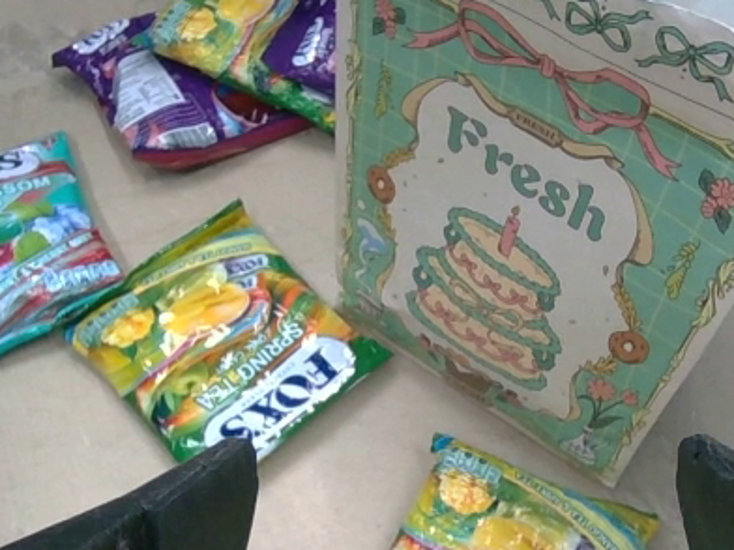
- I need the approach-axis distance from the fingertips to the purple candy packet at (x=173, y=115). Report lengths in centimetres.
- The along-axis distance from the fingertips to the purple candy packet at (x=173, y=115) works out to 36.9 cm.
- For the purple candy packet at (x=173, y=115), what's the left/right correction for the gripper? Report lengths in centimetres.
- The left/right gap between the gripper fingers and the purple candy packet at (x=173, y=115) measures 20.2 cm left.
